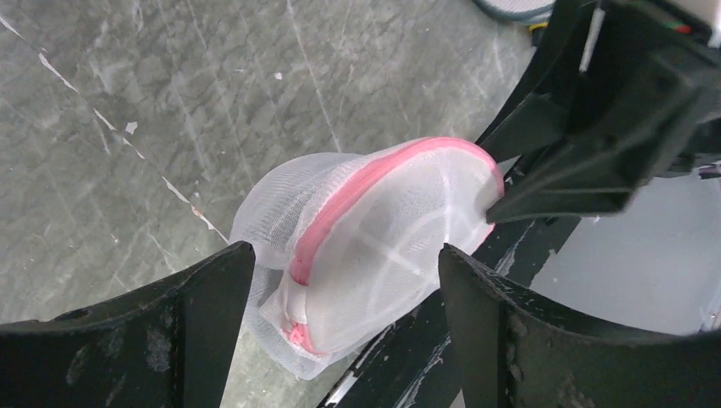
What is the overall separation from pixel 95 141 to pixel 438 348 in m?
0.335

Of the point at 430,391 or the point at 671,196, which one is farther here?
the point at 671,196

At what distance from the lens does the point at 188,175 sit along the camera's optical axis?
0.261m

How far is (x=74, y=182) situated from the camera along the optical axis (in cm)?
23.1

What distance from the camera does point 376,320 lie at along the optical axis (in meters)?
0.201

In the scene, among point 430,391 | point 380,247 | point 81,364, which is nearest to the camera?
point 81,364

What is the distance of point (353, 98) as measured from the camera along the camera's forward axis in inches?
12.60

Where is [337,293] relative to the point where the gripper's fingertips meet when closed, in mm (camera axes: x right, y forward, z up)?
(-5, 27, -24)

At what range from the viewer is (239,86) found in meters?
0.276

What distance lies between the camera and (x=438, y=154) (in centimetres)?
19.7

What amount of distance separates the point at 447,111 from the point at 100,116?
291 millimetres

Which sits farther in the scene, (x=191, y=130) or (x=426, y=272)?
(x=191, y=130)

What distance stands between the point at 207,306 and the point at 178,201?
7.06 inches

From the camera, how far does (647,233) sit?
1.789 feet

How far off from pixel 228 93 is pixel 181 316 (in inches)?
8.70

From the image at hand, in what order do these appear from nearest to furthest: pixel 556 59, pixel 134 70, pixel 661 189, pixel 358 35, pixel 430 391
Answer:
pixel 556 59 < pixel 134 70 < pixel 358 35 < pixel 430 391 < pixel 661 189

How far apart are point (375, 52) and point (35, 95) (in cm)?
24.8

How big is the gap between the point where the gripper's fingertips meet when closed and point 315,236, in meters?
0.020

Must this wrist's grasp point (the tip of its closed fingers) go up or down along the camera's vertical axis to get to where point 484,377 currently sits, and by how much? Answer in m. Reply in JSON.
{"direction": "down", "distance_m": 0.027}

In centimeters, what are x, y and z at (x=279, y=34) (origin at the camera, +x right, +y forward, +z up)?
(-6.4, 29.0, 13.6)

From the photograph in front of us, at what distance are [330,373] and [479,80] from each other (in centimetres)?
32.4

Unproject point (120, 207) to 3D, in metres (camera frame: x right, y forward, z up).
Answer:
(-0.160, 0.243, -0.001)

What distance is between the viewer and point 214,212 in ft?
0.885

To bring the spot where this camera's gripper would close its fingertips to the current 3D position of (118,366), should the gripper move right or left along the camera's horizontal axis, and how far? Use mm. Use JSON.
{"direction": "left", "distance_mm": 38}

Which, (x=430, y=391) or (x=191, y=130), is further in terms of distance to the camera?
(x=430, y=391)

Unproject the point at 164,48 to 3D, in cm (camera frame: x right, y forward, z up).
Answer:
(-13.6, 25.3, 11.0)

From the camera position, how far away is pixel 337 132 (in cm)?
31.4
